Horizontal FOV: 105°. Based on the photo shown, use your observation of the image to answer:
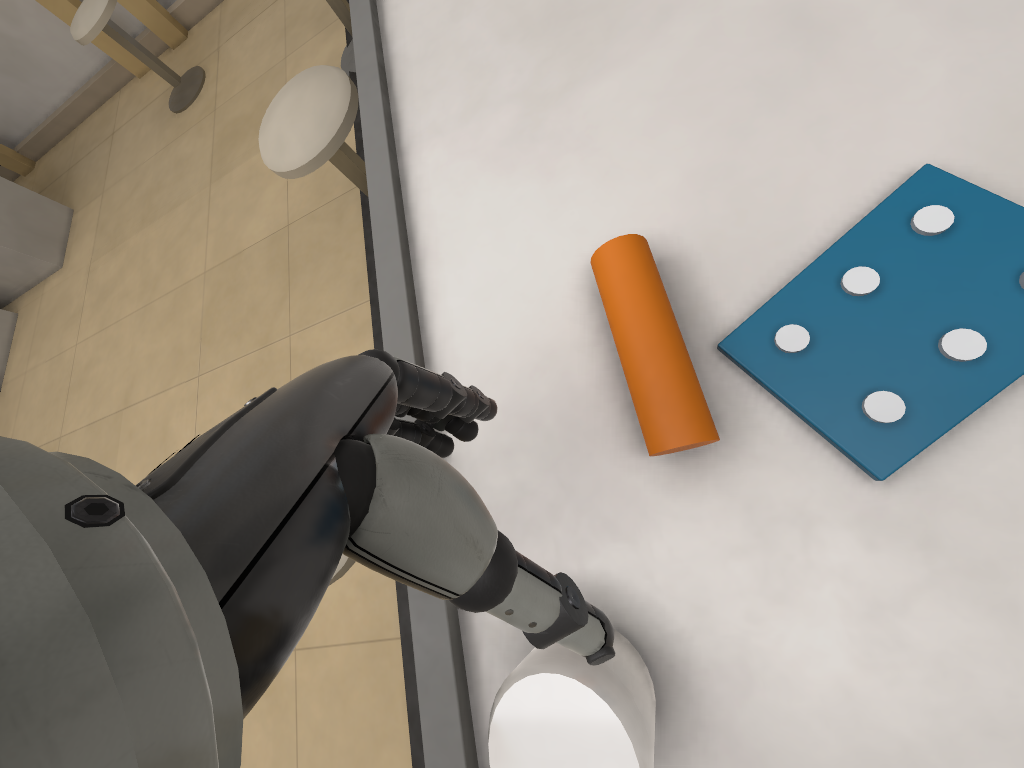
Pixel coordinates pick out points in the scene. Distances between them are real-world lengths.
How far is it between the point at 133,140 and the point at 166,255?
1363mm

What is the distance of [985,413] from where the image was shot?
0.850 feet

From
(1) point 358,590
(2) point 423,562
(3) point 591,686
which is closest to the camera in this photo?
(2) point 423,562

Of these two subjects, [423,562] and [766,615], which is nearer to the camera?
[423,562]

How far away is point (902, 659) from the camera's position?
248 millimetres

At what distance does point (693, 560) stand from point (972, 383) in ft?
0.712

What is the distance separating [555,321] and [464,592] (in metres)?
0.331

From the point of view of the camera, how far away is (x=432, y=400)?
13.7cm

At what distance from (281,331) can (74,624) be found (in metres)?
1.985

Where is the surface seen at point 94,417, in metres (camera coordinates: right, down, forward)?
(-2.308, 0.185, 2.160)

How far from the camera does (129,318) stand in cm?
226.2

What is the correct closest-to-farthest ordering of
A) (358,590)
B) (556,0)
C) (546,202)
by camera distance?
(546,202), (556,0), (358,590)

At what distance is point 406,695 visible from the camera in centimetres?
113.2

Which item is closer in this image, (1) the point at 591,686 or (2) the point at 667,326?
(1) the point at 591,686

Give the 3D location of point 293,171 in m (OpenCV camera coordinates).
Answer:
(-0.629, -0.612, 1.125)

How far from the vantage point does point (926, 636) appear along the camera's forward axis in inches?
9.70

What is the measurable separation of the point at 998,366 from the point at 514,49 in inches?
22.66

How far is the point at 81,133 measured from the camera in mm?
3257

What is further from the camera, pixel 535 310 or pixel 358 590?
pixel 358 590

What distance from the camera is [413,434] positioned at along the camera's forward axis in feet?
0.557

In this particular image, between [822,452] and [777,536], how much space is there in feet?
0.230

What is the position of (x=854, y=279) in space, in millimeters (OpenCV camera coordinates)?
(255, -78, 291)

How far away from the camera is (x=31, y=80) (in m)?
3.080
